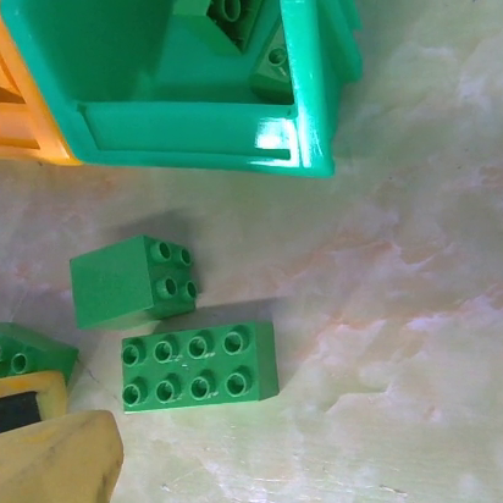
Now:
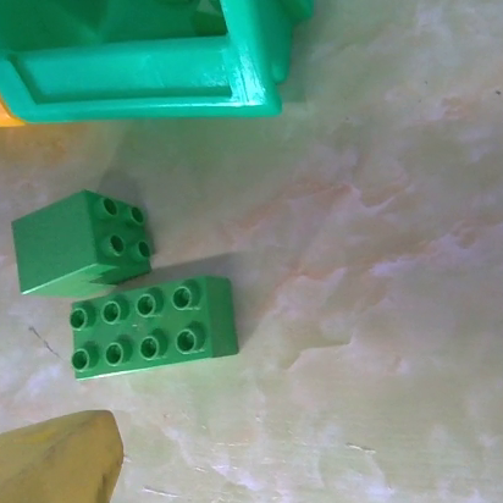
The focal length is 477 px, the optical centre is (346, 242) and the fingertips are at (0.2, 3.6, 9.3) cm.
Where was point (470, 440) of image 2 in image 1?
[497, 488]
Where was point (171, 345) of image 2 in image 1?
[221, 387]
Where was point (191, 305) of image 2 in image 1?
[241, 351]
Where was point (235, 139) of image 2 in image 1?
[282, 190]
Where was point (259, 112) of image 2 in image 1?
[314, 174]
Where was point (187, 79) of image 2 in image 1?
[247, 140]
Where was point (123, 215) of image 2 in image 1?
[175, 258]
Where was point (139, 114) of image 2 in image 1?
[196, 166]
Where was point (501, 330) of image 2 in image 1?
out of view
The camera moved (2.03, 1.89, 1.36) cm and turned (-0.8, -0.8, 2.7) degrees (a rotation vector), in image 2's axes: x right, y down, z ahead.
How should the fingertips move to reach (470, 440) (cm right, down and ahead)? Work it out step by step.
Match in image 1: (497, 488)
Lens distortion: small
Corrected for the turn = (497, 488) rotated by (0.8, 0.8, -2.7) degrees = (515, 473)
Parallax in x = 515 − 470 = 45 px
Pixels from centre = 515 − 346 = 169 px
Depth = (focal length × move right − pixels from centre × move ahead) / parallax = (477 × 2.03 − 169 × 1.36) / 45 = (968.31 − 229.84) / 45 = 738.47 / 45 = 16.4 cm
Right of the camera = (x − centre x) × depth / focal length = (470 − 346) × 16.4 / 477 = 4.3 cm
Down from the camera = (y − centre y) × depth / focal length = (440 − 242) × 16.4 / 477 = 6.8 cm
Offset = (right, down, depth) − fingertips = (4.3, 6.8, 16.4) − (0.2, 3.6, 9.3) = (4.1, 3.2, 7.1) cm
Between the fingers? no
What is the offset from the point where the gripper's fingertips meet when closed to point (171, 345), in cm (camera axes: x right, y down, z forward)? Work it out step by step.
Match in image 1: (221, 387)
Lens distortion: small
Corrected for the turn = (221, 387) rotated by (0.8, 0.8, -2.7) degrees = (235, 385)
Parallax in x = 235 − 171 = 64 px
Pixels from centre = 235 − 346 = -111 px
Depth = (focal length × move right − pixels from centre × move ahead) / parallax = (477 × 2.03 − (-111) × 1.36) / 64 = (968.31 − (-150.96)) / 64 = 1119.27 / 64 = 17.5 cm
Right of the camera = (x − centre x) × depth / focal length = (171 − 346) × 17.5 / 477 = -6.4 cm
Down from the camera = (y − centre y) × depth / focal length = (345 − 242) × 17.5 / 477 = 3.8 cm
Offset = (right, down, depth) − fingertips = (-6.4, 3.8, 17.5) − (0.2, 3.6, 9.3) = (-6.6, 0.2, 8.2) cm
Between the fingers? no
